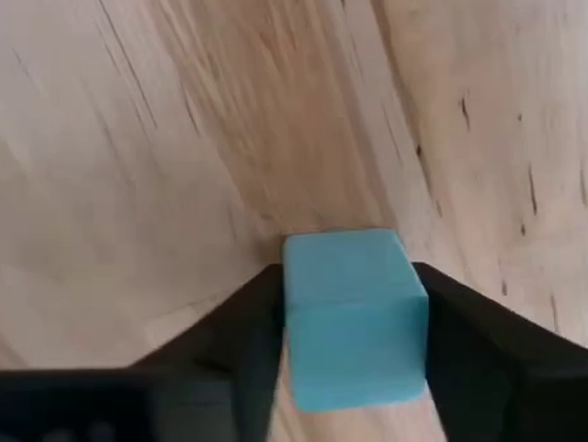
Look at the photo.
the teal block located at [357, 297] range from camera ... 9 cm
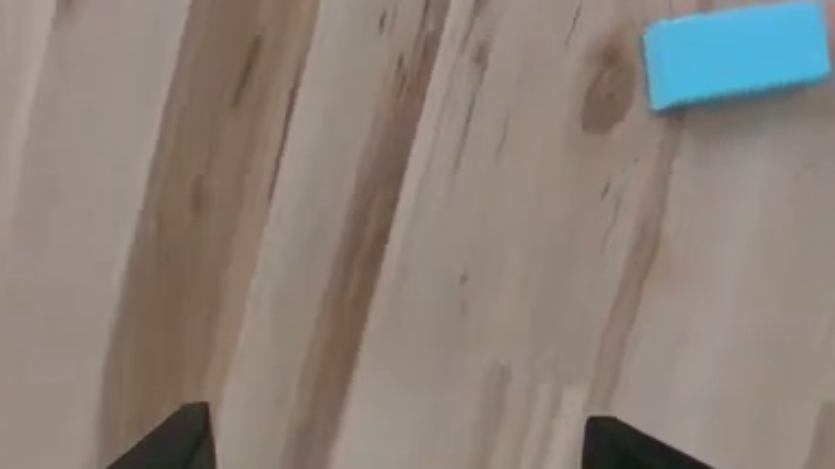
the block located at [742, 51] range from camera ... 24 cm
